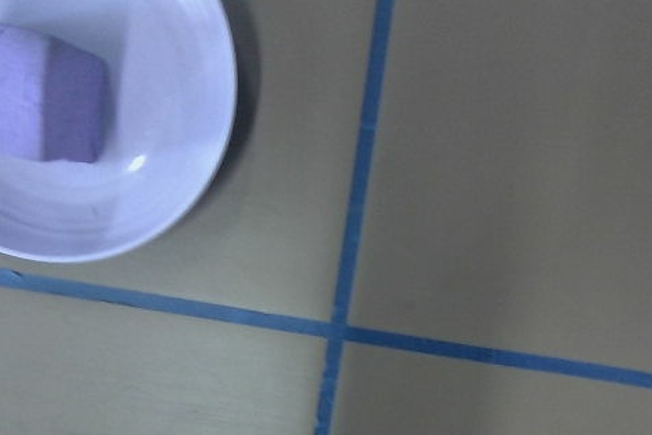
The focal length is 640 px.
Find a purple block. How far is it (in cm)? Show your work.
Pixel: (24, 87)
Edge pixels: (11, 154), (39, 35)
Size in the image = √((39 - 11)² + (154 - 35)²) = 122 px
Physical size ≈ 5.7 cm
Depth = focal length × physical size / size in the image = 640 × 5.7 / 122 = 29.9 cm
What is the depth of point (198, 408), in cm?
39.5
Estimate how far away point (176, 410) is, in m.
0.395
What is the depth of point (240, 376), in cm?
39.2
